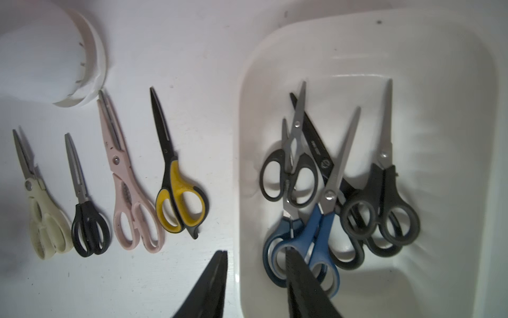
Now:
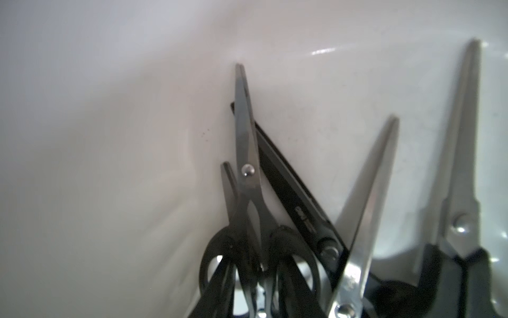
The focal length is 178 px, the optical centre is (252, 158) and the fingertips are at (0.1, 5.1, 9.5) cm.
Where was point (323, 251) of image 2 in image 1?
[322, 162]
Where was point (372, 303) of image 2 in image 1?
[344, 194]
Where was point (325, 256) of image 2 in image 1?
[322, 165]
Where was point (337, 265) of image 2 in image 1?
[328, 172]
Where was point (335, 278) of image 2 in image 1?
[327, 176]
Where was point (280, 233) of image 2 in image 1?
[304, 155]
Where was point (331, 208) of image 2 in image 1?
[329, 146]
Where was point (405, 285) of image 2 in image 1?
[361, 188]
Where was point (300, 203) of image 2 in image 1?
[314, 139]
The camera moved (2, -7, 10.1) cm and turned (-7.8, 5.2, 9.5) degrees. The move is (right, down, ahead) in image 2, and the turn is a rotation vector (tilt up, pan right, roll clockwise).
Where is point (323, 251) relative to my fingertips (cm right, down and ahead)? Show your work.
Same point in image 1: (322, 162)
Lens distortion: small
Corrected for the turn = (322, 162) rotated by (7.8, -5.2, -9.5) degrees = (302, 128)
Parallax in y = 128 - 251 = -123 px
Pixels from centre = 128 - 158 = -30 px
Depth = (focal length * move down - pixels from centre * move ahead) / parallax = (178 * (-7) - (-30) * 10.1) / (-123) = (-1246 - (-303)) / (-123) = -943 / (-123) = 7.7 cm
Right of the camera: about 3.1 cm
Down from the camera: about 3.7 cm
Offset = (right, down, depth) - fingertips = (3.1, 3.7, 7.7) - (0.1, 5.1, 9.5) = (3.0, -1.4, -1.8) cm
Between the fingers? no
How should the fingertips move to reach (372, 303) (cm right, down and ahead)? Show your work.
Same point in image 1: (344, 194)
Lens distortion: small
Corrected for the turn = (344, 194) rotated by (7.8, -5.2, -9.5) degrees = (326, 155)
Parallax in y = 155 - 303 = -148 px
Pixels from centre = 155 - 158 = -3 px
Depth = (focal length * move down - pixels from centre * move ahead) / parallax = (178 * (-7) - (-3) * 10.1) / (-148) = (-1246 - (-30.3)) / (-148) = -1215.7 / (-148) = 8.2 cm
Right of the camera: about 5.6 cm
Down from the camera: about 6.3 cm
Offset = (right, down, depth) - fingertips = (5.6, 6.3, 8.2) - (0.1, 5.1, 9.5) = (5.5, 1.2, -1.3) cm
Between the fingers? no
